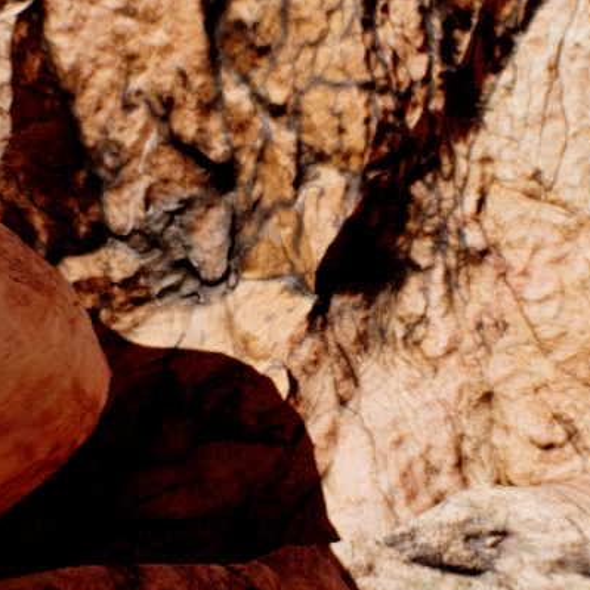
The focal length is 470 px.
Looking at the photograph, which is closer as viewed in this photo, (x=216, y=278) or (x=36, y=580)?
(x=36, y=580)

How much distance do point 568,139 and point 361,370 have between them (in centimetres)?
1001

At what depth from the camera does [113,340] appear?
14026 millimetres

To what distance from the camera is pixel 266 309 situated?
13898mm

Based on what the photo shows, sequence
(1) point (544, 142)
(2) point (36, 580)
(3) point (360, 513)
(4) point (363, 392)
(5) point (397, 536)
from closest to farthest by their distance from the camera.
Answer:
1. (2) point (36, 580)
2. (5) point (397, 536)
3. (3) point (360, 513)
4. (4) point (363, 392)
5. (1) point (544, 142)

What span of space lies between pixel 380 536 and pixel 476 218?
32.5ft

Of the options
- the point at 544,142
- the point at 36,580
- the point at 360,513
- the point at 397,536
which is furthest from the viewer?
the point at 544,142

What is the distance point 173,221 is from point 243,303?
377 cm

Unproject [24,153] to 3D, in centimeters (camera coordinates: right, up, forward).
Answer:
(-776, 395, 1442)

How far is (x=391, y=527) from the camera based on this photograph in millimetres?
10490

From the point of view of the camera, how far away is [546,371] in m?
13.5

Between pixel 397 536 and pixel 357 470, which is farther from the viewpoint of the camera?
pixel 357 470

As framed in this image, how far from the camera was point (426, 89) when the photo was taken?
46.5 ft

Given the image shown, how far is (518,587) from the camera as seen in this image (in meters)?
8.75

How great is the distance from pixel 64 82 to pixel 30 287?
12792 millimetres

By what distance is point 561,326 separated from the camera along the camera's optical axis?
1398cm

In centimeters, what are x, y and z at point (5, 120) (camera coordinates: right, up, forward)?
(-811, 476, 1419)

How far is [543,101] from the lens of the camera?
1574 centimetres

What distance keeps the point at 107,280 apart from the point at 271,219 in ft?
17.9

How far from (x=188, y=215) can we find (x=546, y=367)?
1194 centimetres

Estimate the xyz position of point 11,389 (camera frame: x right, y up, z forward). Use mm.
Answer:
(-2943, -1010, 4889)

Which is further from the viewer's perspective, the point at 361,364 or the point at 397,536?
the point at 361,364

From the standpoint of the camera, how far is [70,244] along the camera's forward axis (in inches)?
581
